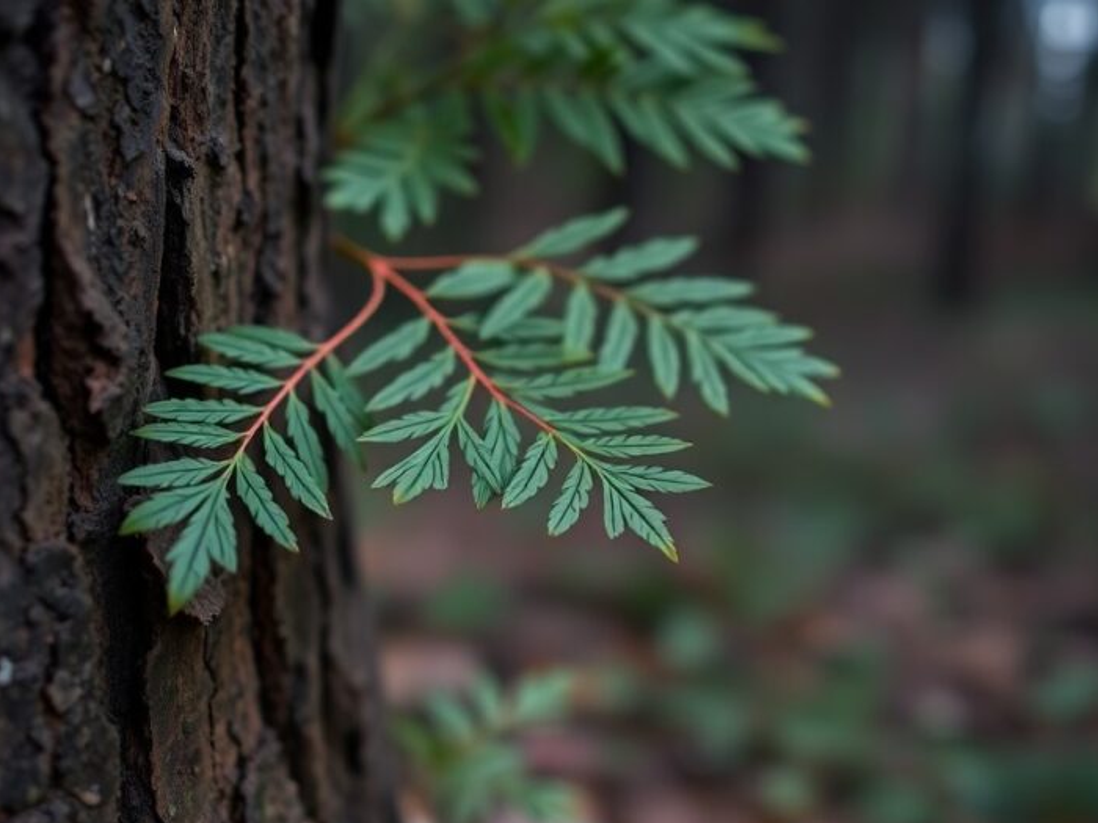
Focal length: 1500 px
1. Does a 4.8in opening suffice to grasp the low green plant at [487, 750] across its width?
Yes.
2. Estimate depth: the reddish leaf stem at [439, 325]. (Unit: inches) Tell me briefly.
12.0in from the camera.
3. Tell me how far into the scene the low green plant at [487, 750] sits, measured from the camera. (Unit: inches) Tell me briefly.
It's 17.6in away.
